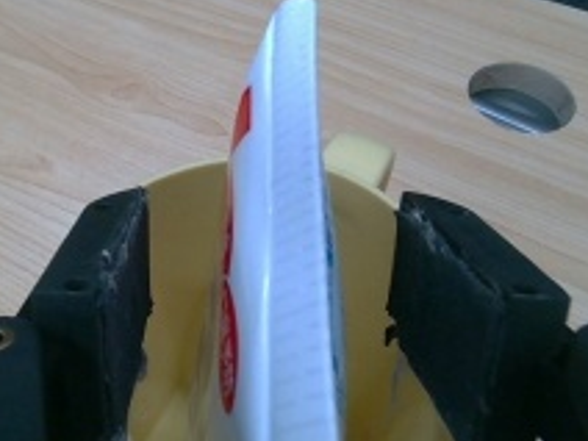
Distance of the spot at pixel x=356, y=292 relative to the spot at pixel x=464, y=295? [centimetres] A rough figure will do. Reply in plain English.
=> roughly 7 cm
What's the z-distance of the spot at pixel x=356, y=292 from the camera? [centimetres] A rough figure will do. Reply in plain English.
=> That's 15 cm.
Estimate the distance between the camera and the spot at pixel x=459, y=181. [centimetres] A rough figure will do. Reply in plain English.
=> The depth is 27 cm.
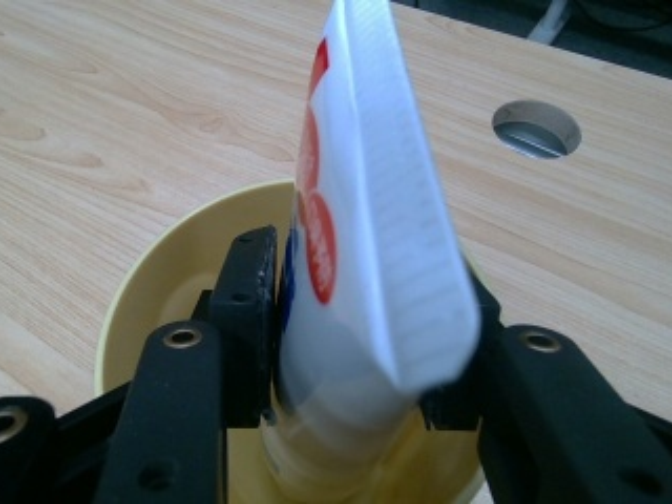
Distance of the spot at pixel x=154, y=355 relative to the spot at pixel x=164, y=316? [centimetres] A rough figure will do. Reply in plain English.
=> roughly 5 cm
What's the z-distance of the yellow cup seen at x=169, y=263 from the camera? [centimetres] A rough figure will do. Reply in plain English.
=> That's 11 cm.
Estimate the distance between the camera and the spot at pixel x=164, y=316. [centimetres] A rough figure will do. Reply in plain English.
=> The depth is 11 cm.
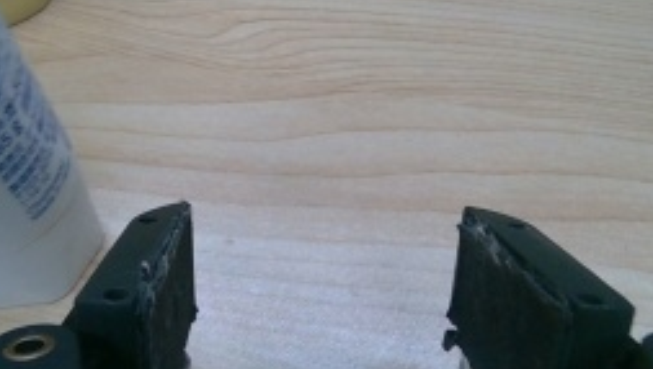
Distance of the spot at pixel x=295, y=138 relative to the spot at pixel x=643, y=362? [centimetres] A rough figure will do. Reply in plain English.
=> roughly 11 cm
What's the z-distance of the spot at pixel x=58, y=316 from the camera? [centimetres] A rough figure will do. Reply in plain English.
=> That's 13 cm.
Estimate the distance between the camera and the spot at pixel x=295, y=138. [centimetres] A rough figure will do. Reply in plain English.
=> The depth is 16 cm.
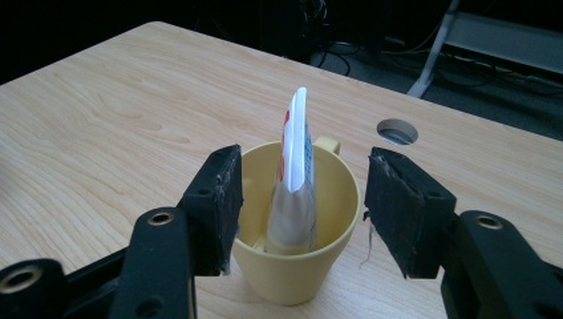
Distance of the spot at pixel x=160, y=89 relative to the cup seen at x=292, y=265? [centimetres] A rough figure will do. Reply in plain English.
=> roughly 38 cm
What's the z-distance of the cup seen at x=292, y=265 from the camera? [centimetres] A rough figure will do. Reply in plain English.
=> That's 15 cm.
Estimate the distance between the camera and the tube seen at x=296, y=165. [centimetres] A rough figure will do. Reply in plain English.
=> The depth is 11 cm.
